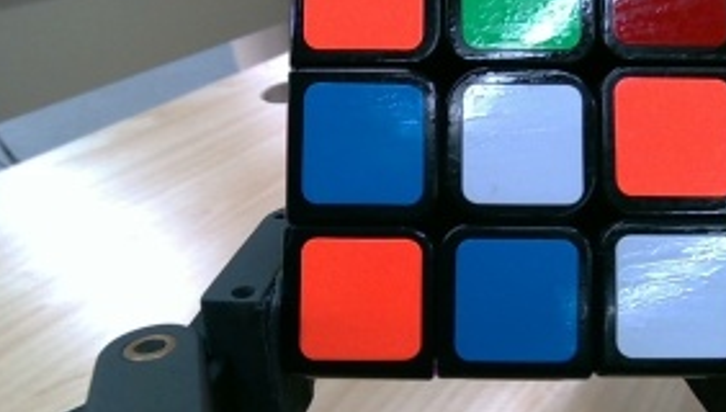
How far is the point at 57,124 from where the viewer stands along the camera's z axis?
5.029 ft

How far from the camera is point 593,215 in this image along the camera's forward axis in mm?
74

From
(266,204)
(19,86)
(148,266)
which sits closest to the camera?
(148,266)

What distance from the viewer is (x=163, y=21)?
1.62 metres

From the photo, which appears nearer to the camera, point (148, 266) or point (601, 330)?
point (601, 330)

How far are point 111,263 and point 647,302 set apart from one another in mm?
306

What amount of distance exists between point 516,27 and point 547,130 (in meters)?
0.01

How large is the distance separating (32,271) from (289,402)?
298 millimetres

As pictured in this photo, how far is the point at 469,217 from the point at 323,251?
2.1 centimetres

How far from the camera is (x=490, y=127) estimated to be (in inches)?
3.02

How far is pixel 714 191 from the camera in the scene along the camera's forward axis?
0.234ft

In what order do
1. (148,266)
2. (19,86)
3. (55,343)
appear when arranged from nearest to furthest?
(55,343)
(148,266)
(19,86)

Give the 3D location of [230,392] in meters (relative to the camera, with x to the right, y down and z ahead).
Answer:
(-0.018, 0.025, 0.077)

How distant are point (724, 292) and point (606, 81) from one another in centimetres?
3.3

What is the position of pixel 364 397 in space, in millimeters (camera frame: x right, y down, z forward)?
(1, 76, 219)

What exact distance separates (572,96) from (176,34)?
173.4 cm

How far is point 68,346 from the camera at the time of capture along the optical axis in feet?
0.89

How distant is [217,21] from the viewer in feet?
5.70

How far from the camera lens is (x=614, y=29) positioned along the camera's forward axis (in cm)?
7.5

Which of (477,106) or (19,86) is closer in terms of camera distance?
(477,106)

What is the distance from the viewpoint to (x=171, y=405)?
0.208 ft

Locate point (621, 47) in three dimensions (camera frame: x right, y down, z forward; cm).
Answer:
(3.6, -2.2, 7.4)

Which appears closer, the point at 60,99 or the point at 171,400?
the point at 171,400
